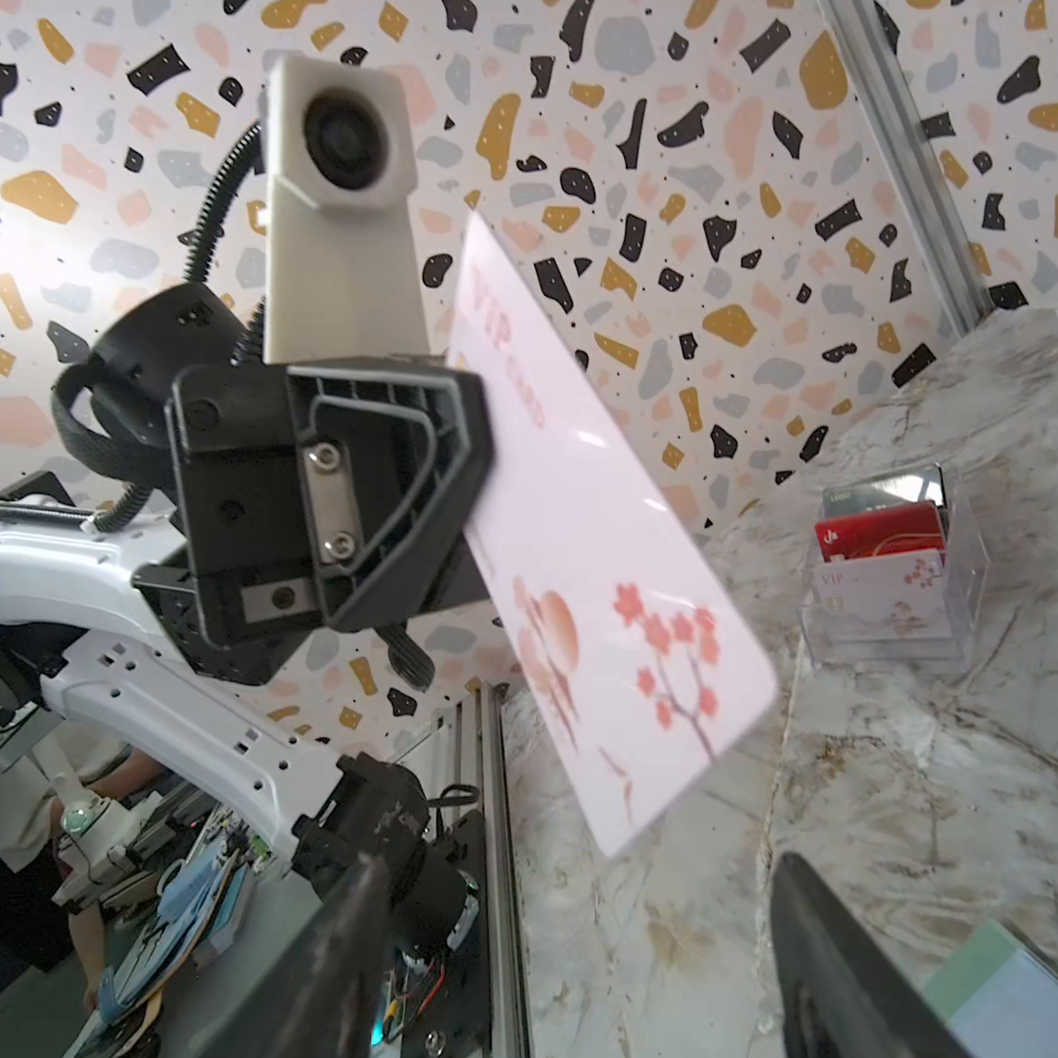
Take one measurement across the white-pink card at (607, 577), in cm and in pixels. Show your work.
Actual span ≈ 9.2 cm
Endpoints: (463, 247), (695, 779)
Apparent span = √((695 - 463)² + (779 - 247)²) = 580 px
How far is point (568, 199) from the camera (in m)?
0.667
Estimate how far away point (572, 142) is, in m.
0.654
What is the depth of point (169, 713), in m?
0.415
